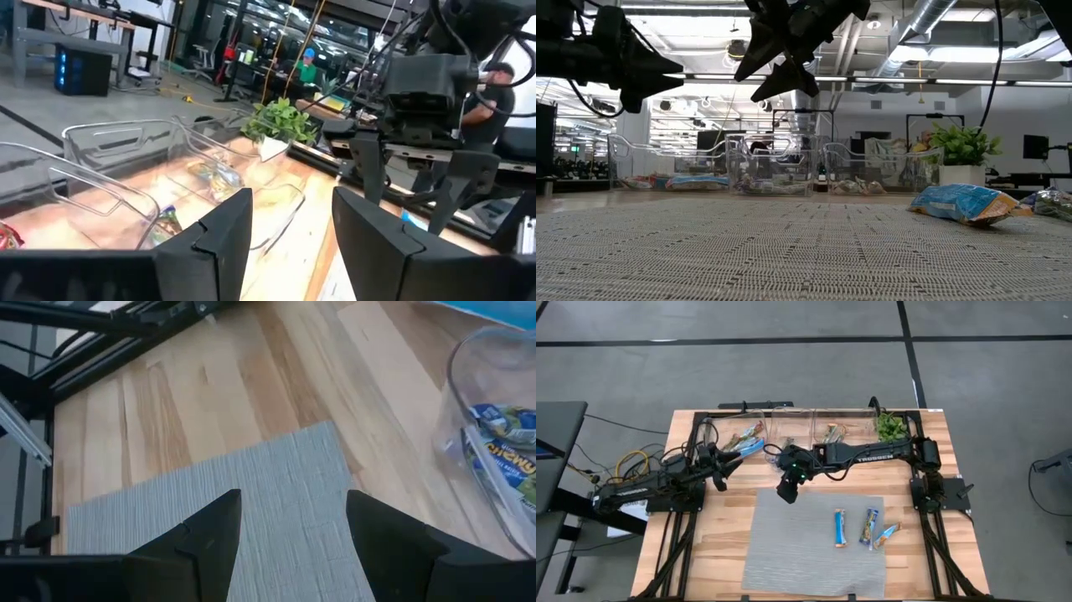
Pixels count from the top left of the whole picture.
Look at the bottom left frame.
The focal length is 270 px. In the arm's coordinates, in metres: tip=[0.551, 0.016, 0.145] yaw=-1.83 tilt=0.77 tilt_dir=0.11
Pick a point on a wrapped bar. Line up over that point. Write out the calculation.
Wrapped bar: pixel (507, 456)
Where the gripper would land: (337, 527)
Gap right in the picture ≈ 0.127 m
Gap up in the picture ≈ 0.044 m
Picture right, in the arm's axes = (cos(yaw), sin(yaw)) = (cos(-1.83), sin(-1.83)) = (-0.256, -0.967)
Picture up, in the arm's axes = (-sin(yaw), cos(yaw)) = (0.967, -0.256)
Move = gap right × picture right + gap up × picture up = 0.127 × (-0.256, -0.967) + 0.044 × (0.967, -0.256) = (0.010, -0.134) m
Target = tip + move = (0.551, 0.016) + (0.010, -0.134) = (0.561, -0.118) m
Length of the move = √(0.010² + (-0.134)²) = 0.134 m
Already lined up (within 0.02 m)? 0.134 ≥ 0.02, so no
